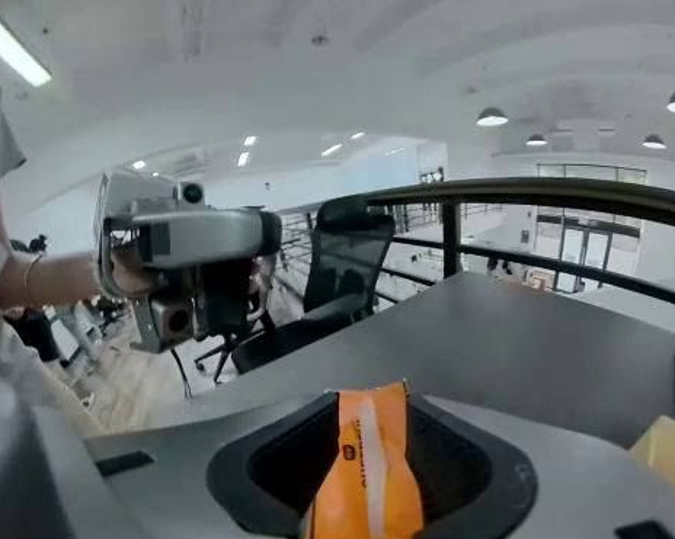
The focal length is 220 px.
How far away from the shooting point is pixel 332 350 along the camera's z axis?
0.385 m

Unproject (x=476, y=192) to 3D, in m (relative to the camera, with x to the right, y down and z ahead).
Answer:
(0.424, -0.251, 0.591)

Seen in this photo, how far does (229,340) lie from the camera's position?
4.675 feet

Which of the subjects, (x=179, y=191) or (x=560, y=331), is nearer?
(x=179, y=191)

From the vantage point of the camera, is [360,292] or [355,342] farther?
[360,292]

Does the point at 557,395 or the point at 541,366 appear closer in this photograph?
the point at 557,395

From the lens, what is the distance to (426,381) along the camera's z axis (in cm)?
26.7

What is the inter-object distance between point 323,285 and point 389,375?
2.867 feet

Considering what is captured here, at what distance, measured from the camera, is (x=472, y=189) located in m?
0.601

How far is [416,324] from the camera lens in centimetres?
40.3

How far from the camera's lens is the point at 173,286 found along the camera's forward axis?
0.129 m

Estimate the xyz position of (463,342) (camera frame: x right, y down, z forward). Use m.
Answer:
(0.212, 0.122, 0.321)

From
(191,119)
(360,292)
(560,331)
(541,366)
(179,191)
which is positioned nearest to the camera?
(179,191)

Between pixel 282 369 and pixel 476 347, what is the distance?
0.332 metres

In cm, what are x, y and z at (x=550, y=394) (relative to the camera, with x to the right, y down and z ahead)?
(26.8, 15.6, 17.5)

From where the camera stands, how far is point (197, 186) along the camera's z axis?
0.163 meters

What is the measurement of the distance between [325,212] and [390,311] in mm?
805

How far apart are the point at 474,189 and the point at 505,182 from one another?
0.333 feet

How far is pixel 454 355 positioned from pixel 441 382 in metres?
0.063

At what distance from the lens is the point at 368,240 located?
1.019m

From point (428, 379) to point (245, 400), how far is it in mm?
281

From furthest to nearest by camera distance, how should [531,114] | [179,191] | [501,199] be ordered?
[531,114] → [501,199] → [179,191]

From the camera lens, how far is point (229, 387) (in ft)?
1.106
